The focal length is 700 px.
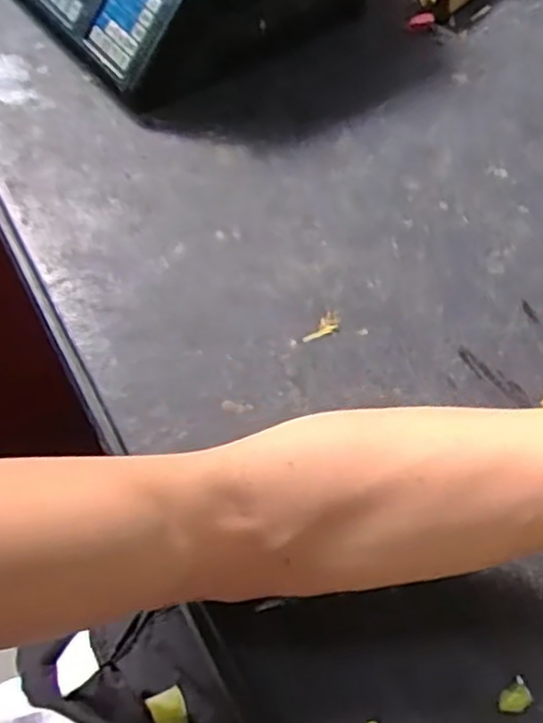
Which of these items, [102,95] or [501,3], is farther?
[501,3]

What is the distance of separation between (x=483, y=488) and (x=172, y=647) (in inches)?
10.92

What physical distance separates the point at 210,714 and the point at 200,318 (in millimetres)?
260

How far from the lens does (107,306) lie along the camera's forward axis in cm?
48.9

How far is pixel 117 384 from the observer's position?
0.455 meters

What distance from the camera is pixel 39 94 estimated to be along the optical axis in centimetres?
60.7

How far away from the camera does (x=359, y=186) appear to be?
0.556m

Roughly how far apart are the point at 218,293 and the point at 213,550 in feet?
0.731

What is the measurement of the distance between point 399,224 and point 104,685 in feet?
1.275

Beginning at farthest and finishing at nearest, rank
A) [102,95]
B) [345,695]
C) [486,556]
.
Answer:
1. [102,95]
2. [345,695]
3. [486,556]

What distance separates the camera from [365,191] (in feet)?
1.803

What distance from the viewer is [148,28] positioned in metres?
0.566

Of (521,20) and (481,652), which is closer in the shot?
(481,652)

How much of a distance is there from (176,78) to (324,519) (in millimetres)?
422

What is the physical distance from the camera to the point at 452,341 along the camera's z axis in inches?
18.30

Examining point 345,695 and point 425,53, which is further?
point 425,53

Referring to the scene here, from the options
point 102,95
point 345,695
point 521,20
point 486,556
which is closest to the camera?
point 486,556

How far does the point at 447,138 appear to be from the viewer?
1.916ft

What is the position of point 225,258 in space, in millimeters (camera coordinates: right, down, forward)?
(-33, -76, 509)

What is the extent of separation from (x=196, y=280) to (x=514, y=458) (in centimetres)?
27.0

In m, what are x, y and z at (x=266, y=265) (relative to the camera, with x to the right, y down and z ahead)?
(-0.003, -0.070, 0.502)

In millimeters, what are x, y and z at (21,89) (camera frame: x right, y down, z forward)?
(-214, -236, 612)

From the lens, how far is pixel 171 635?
0.489 metres
